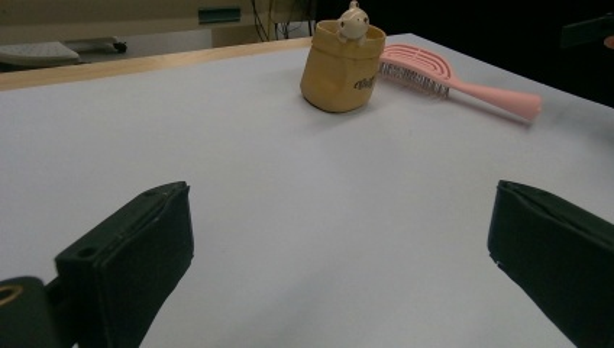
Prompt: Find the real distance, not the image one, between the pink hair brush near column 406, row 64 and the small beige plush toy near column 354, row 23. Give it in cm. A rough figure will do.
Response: 15 cm

